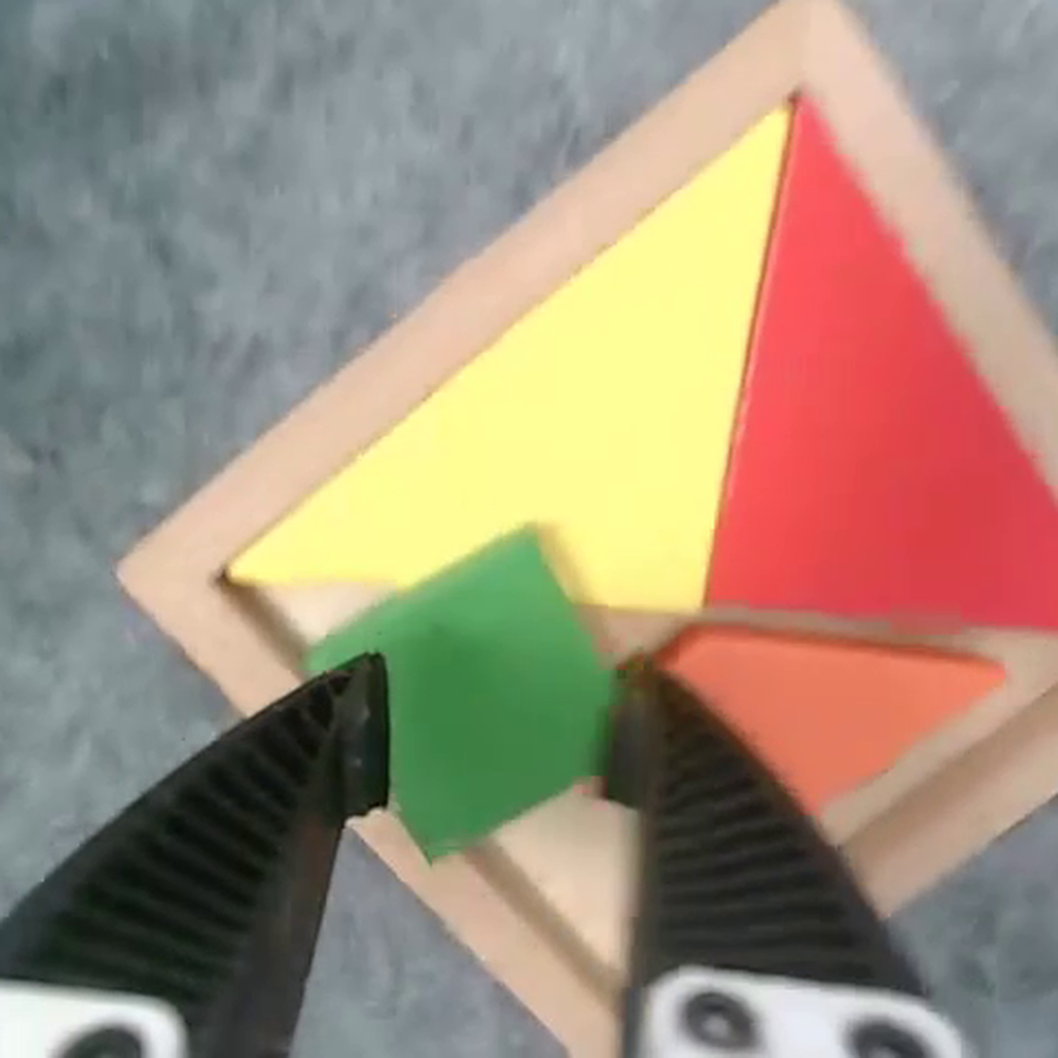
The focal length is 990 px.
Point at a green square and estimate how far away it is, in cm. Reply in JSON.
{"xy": [477, 686], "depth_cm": 13.8}
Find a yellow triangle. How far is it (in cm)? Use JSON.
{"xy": [609, 422], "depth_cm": 13.6}
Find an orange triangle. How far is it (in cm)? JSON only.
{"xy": [829, 695], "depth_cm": 14.7}
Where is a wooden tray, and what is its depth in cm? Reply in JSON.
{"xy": [455, 340], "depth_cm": 13.2}
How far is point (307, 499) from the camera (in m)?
0.136
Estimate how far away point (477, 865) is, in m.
0.154
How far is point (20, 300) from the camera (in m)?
0.134
